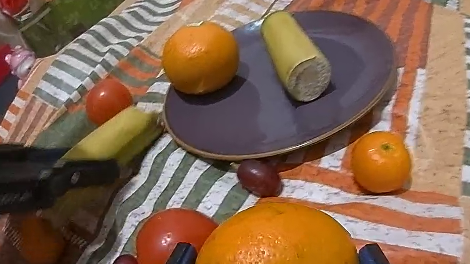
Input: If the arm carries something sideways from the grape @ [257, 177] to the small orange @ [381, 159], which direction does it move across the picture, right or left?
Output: right
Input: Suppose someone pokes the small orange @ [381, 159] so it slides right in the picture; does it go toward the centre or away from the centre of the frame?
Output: away from the centre
